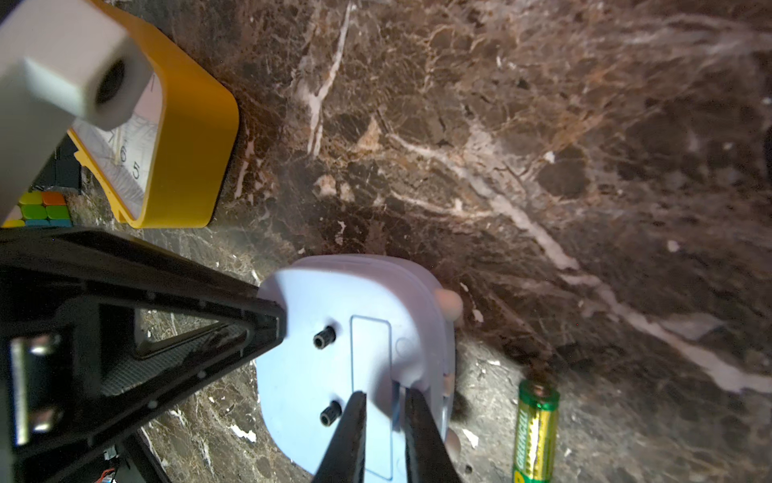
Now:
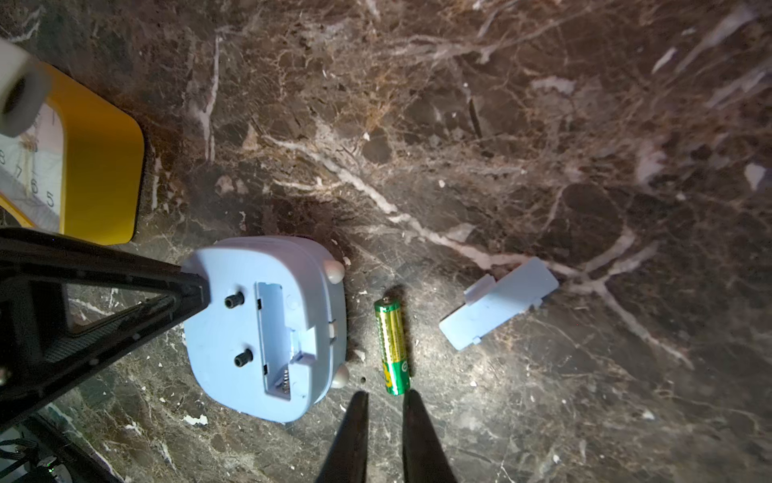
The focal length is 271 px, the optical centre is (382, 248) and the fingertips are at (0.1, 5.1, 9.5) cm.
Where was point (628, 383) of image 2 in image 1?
out of view
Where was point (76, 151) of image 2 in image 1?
[171, 124]
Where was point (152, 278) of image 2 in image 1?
[226, 305]
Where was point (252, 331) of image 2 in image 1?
[343, 381]
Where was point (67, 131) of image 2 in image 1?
[166, 102]
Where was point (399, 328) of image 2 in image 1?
[554, 434]
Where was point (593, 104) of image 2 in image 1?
out of view
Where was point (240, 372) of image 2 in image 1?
[326, 432]
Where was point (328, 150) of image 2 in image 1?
[481, 167]
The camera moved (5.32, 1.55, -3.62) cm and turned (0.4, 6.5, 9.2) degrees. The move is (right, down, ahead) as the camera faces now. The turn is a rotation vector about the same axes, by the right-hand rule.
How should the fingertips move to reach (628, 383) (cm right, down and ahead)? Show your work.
Match in image 1: out of view, so can't triangulate
Depth by eye ≈ 11.9 cm
Right of the camera ≈ 10.9 cm
Down from the camera ≈ 5.5 cm
Offset = (right, down, depth) − fingertips = (10.9, 5.5, 11.9) − (0.1, 5.1, 9.5) = (10.8, 0.4, 2.4) cm
Between the fingers? no
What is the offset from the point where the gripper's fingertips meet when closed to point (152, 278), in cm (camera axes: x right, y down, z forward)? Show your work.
Match in image 1: (226, 305)
Lens distortion: small
Corrected for the turn = (226, 305) rotated by (-0.4, -6.5, -9.2) degrees = (194, 340)
Parallax in y = 340 − 278 = 62 px
Pixels from centre = 340 − 248 = 92 px
Depth = (focal length × move down − pixels from centre × move ahead) / parallax = (271 × 1.55 − 92 × (-3.62)) / 62 = (420.05 − (-333.04)) / 62 = 753.09 / 62 = 12.1 cm
Right of the camera = (x − centre x) × depth / focal length = (152 − 382) × 12.1 / 271 = -10.3 cm
Down from the camera = (y − centre y) × depth / focal length = (278 − 248) × 12.1 / 271 = 1.3 cm
Offset = (right, down, depth) − fingertips = (-10.3, 1.3, 12.1) − (0.1, 5.1, 9.5) = (-10.4, -3.8, 2.6) cm
Between the fingers? no
